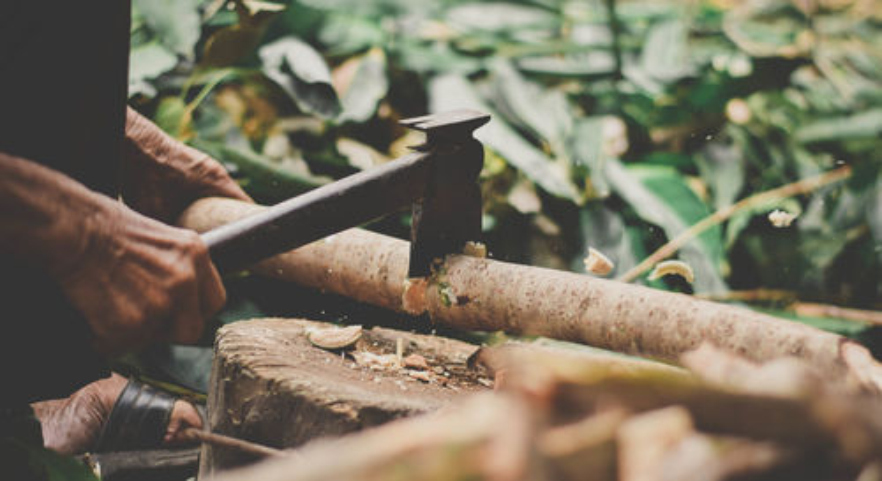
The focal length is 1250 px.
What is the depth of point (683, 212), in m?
1.41
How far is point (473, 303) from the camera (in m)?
0.91
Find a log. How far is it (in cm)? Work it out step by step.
Position in the image: (323, 383)
Opposite edges: (210, 397), (478, 369)
Apparent span = √((478 − 210)² + (397 − 369)²) = 269 px
Physical span ≈ 18.7 cm
Depth = focal length × physical span ÷ apparent span = 1250 × 18.7 ÷ 269 = 86.9 cm
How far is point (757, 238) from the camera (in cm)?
146.5
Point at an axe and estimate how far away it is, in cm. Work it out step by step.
Position in the image: (378, 198)
Opposite edges: (209, 251), (480, 170)
Apparent span = √((480 − 209)² + (251 − 170)²) = 283 px
Physical span ≈ 20.9 cm
Depth = focal length × physical span ÷ apparent span = 1250 × 20.9 ÷ 283 = 92.3 cm
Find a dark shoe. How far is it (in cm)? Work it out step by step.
Position in the image: (136, 420)
Opposite edges: (94, 451), (164, 392)
Apparent span = √((164 − 94)² + (451 − 392)²) = 92 px
Physical span ≈ 7.9 cm
Depth = focal length × physical span ÷ apparent span = 1250 × 7.9 ÷ 92 = 107.3 cm
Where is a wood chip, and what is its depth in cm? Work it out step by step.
Position in the image: (334, 337)
Opposite edges: (307, 339), (360, 335)
Apparent span = √((360 − 307)² + (339 − 335)²) = 53 px
Physical span ≈ 4.0 cm
Depth = focal length × physical span ÷ apparent span = 1250 × 4.0 ÷ 53 = 94.3 cm
